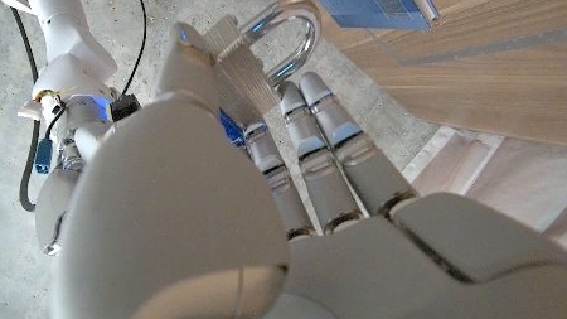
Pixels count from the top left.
### What's the range from the camera to the surface at (x=397, y=78)? Use centimeters. A rough figure will do.
77

### I want to know how far the surface at (x=127, y=61) is from the camera. Use centimeters. A rough figure will do.
79

### So how far away from us is the surface at (x=464, y=77) in this picture? Use centimeters. A rough figure will do.
57

### Which of these two is further from the camera: the surface at (x=542, y=153), the surface at (x=431, y=97)?
surface at (x=431, y=97)

### Which object, the surface at (x=518, y=122) or the surface at (x=163, y=18), has more distance to the camera?
surface at (x=163, y=18)

### What is the Euclidean distance between the surface at (x=542, y=153) and the surface at (x=431, y=97)? Use centimeters. A rough figure will do.
24

